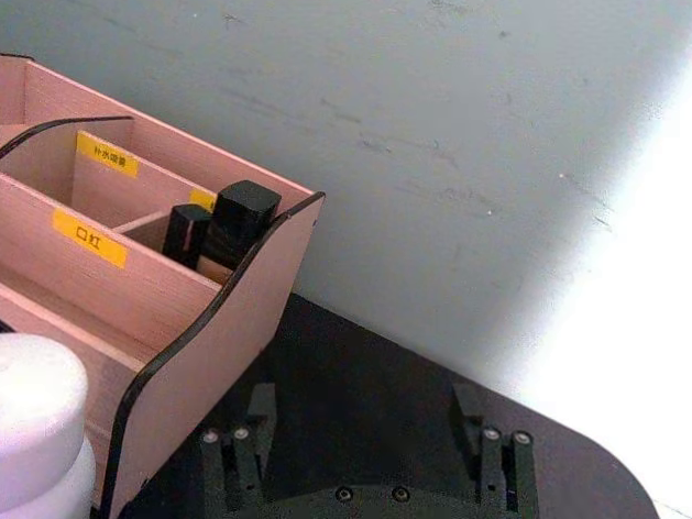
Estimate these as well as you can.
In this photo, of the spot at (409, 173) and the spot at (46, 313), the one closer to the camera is the spot at (46, 313).
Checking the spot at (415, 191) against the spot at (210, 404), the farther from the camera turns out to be the spot at (415, 191).
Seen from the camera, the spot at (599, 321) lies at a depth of 15.3 inches.
